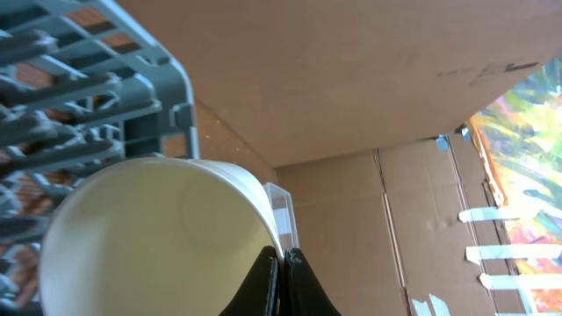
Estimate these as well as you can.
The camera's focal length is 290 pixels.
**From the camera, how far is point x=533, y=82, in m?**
I'd say 1.175 m.

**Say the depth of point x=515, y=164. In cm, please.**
Close to 114.4 cm.

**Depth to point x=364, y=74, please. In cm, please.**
It's 58.6 cm away.

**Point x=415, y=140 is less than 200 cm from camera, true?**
Yes.

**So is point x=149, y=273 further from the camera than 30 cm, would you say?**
No.

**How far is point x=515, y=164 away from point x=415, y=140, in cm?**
The distance is about 40.3 cm.

